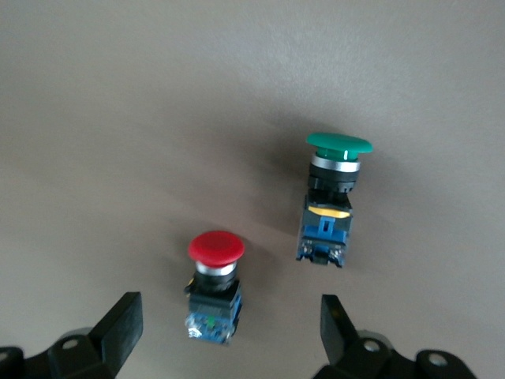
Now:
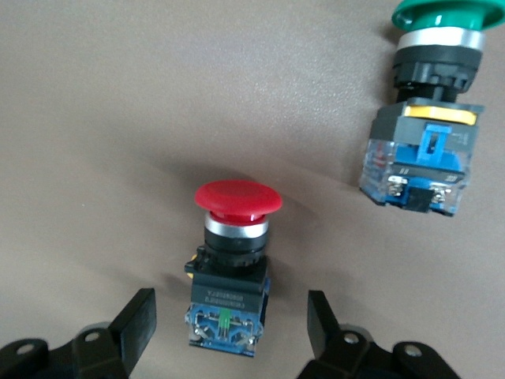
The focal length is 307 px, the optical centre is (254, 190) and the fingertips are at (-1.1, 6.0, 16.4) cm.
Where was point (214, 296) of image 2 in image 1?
[203, 308]
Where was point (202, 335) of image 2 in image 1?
[196, 331]
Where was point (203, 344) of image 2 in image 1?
[197, 337]
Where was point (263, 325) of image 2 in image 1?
[235, 325]
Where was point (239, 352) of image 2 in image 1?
[220, 343]
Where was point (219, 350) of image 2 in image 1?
[207, 341]
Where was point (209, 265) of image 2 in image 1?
[199, 289]
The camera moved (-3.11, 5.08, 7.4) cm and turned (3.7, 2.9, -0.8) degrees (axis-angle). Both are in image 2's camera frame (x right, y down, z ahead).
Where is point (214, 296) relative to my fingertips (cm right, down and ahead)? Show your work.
Same point in image 1: (203, 308)
Lens distortion: small
Corrected for the turn = (203, 308) rotated by (-3.7, -2.9, 0.8) degrees = (183, 332)
Shift in y = 332 − 296 = 36 px
Pixels from centre = 332 − 190 = 142 px
Depth = (focal length × move down − pixels from centre × move ahead) / shift = (307 × 5.08 − 142 × 7.4) / 36 = (1559.56 − 1050.8) / 36 = 508.76 / 36 = 14.1 cm
Right of the camera = (x − centre x) × depth / focal length = (214 − 254) × 14.1 / 307 = -1.8 cm
Down from the camera = (y − centre y) × depth / focal length = (296 − 190) × 14.1 / 307 = 4.9 cm
Offset = (right, down, depth) − fingertips = (-1.8, 4.9, 14.1) − (-1.1, 6.0, 16.4) = (-0.7, -1.1, -2.3) cm
Between the fingers? maybe
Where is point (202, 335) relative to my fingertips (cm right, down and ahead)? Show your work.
Same point in image 1: (196, 331)
Lens distortion: small
Corrected for the turn = (196, 331) rotated by (-3.7, -2.9, 0.8) degrees = (175, 357)
Shift in x = 175 − 202 = -27 px
Pixels from centre = 175 − 254 = -79 px
Depth = (focal length × move right − pixels from centre × move ahead) / shift = (307 × (-3.11) − (-79) × 7.4) / (-27) = (-954.77 − (-584.6)) / (-27) = -370.17 / (-27) = 13.7 cm
Right of the camera = (x − centre x) × depth / focal length = (202 − 254) × 13.7 / 307 = -2.3 cm
Down from the camera = (y − centre y) × depth / focal length = (335 − 190) × 13.7 / 307 = 6.5 cm
Offset = (right, down, depth) − fingertips = (-2.3, 6.5, 13.7) − (-1.1, 6.0, 16.4) = (-1.2, 0.5, -2.7) cm
Between the fingers? maybe
